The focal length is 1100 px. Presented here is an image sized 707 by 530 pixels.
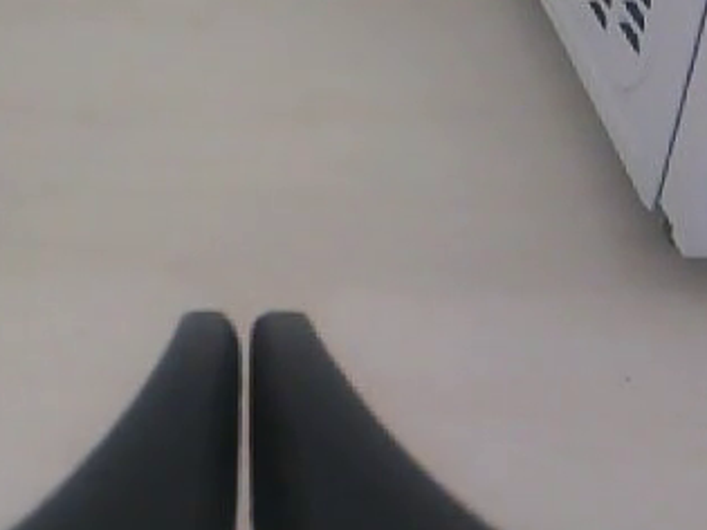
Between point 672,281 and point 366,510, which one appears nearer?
point 366,510

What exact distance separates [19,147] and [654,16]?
0.888 ft

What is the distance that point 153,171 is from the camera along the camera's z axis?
0.467 meters

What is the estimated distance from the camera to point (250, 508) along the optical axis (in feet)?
0.318

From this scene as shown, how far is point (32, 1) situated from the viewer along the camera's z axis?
1.936 ft

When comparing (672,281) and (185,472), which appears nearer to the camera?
(185,472)

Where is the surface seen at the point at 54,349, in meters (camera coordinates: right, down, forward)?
(-0.104, 0.029, 0.382)

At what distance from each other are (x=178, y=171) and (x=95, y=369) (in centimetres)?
11.9

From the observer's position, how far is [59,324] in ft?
1.283

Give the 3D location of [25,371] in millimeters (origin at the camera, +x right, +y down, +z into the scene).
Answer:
(-111, 36, 373)

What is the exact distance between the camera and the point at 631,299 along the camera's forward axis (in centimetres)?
41.8

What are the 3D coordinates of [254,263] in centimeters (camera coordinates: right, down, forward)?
(-3.8, 0.0, 42.3)

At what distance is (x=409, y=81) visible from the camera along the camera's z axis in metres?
0.537

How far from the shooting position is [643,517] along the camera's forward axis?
34.4cm

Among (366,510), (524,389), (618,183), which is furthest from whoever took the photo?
(618,183)

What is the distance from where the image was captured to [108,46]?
554mm

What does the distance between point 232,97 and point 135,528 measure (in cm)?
45.6

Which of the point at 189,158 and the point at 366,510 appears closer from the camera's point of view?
the point at 366,510

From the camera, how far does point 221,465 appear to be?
0.284 feet

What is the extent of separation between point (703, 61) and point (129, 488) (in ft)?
1.127

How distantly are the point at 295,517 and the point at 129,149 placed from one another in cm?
41.9

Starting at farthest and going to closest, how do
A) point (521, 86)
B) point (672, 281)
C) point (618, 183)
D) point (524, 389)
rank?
1. point (521, 86)
2. point (618, 183)
3. point (672, 281)
4. point (524, 389)
